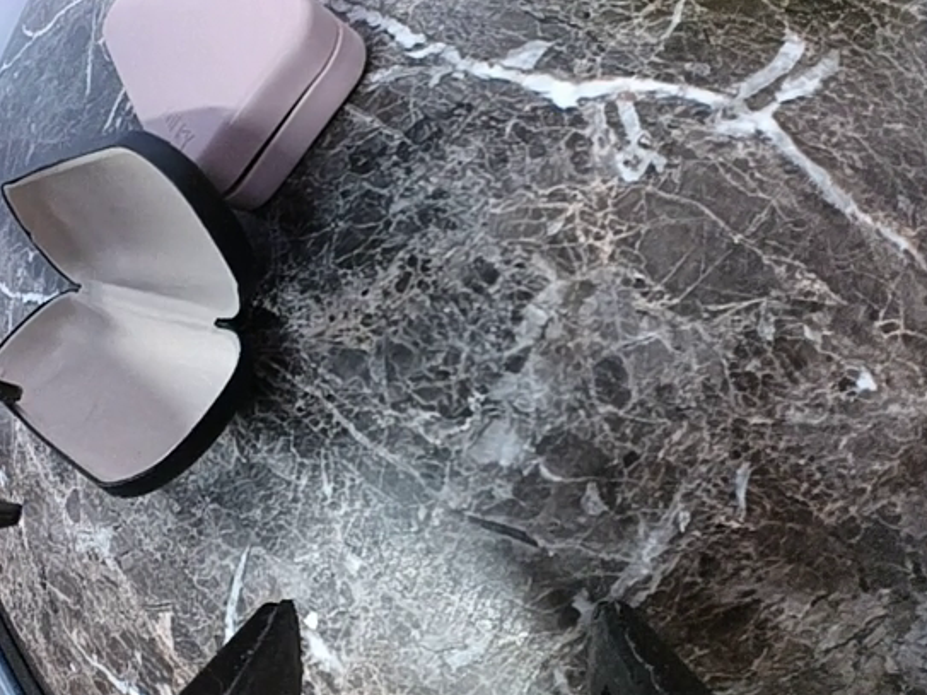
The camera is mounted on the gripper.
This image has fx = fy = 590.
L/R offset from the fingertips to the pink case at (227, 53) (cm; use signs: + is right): -6.4
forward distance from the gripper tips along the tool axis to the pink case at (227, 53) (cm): 11.1
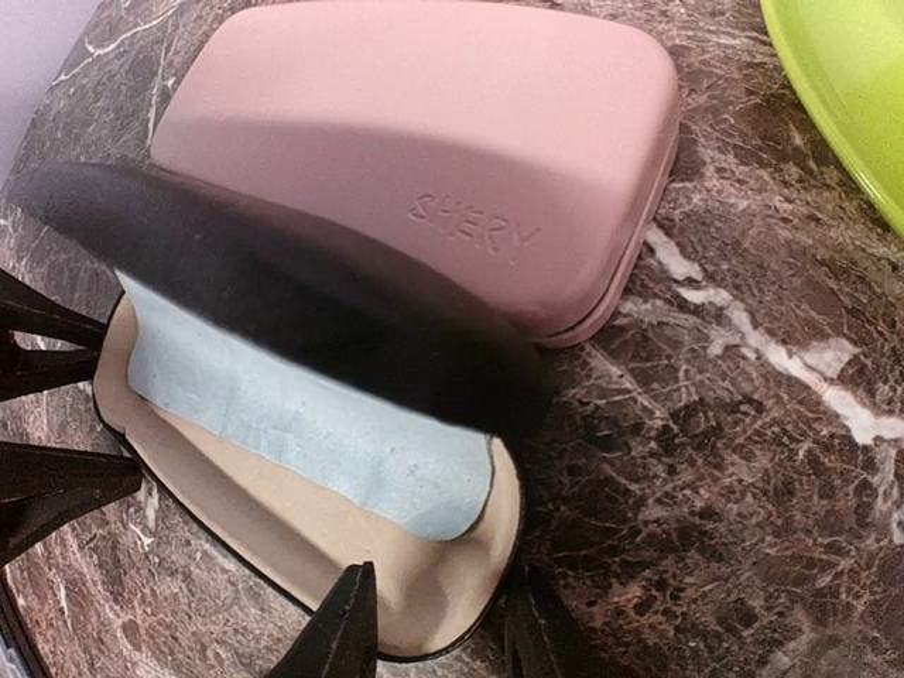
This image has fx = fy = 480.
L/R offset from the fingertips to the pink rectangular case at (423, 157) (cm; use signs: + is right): -0.4
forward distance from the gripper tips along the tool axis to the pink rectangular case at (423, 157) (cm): 3.5
